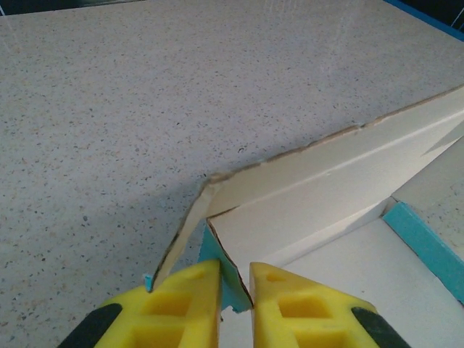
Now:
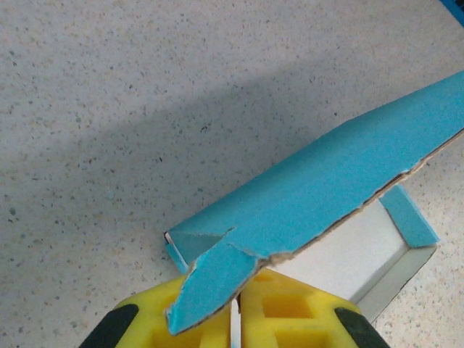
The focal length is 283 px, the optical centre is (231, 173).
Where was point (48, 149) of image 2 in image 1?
[113, 172]
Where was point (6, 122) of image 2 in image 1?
[84, 154]
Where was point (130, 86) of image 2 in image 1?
[177, 123]
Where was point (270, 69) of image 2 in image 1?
[295, 102]
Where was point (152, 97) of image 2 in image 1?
[195, 130]
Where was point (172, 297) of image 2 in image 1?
on the gripper
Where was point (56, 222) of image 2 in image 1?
[119, 226]
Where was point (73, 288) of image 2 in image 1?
[131, 281]
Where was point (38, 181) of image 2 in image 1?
[105, 195]
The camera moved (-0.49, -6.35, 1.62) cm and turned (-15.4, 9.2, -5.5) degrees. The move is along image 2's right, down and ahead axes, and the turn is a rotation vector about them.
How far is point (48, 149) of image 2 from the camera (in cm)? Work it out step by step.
Same point in image 1: (113, 172)
Lens distortion: small
Without the rotation = (113, 172) rotated by (15.4, -9.2, 5.5) degrees = (53, 75)
Shift in y = 75 - 149 = -74 px
Pixels from centre = 75 - 173 = -98 px
Depth = (focal length · move down - pixels from centre · move ahead) / shift = (283 · (-6.35) - (-98) · 1.62) / (-74) = (-1797.05 - (-158.76)) / (-74) = -1638.29 / (-74) = 22.1 cm
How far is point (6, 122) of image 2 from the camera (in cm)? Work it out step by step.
Same point in image 1: (84, 154)
Lens distortion: small
Without the rotation = (84, 154) rotated by (15.4, -9.2, 5.5) degrees = (14, 48)
Shift in y = 48 - 122 = -74 px
Pixels from centre = 48 - 173 = -125 px
Depth = (focal length · move down - pixels from centre · move ahead) / shift = (283 · (-6.35) - (-125) · 1.62) / (-74) = (-1797.05 - (-202.5)) / (-74) = -1594.55 / (-74) = 21.5 cm
